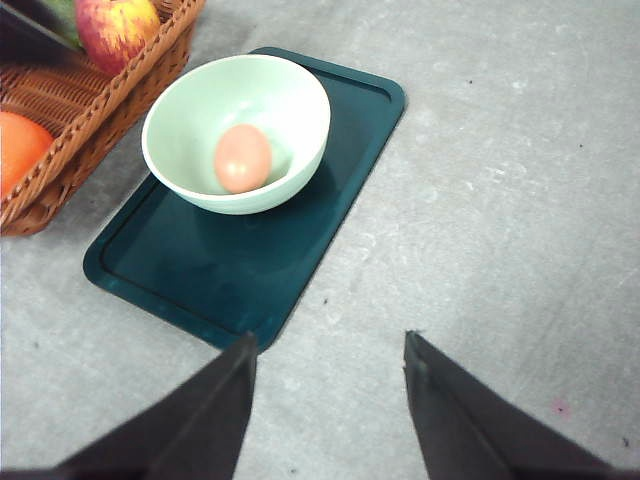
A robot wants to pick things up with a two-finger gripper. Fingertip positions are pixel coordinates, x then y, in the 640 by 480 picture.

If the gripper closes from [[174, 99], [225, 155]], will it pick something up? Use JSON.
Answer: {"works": true}

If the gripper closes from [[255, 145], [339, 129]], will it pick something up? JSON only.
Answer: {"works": true}

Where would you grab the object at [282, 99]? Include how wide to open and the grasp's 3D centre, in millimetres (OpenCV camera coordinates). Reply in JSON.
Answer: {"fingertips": [[245, 156], [343, 121]], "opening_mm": 81, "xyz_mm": [-26, -78, 352]}

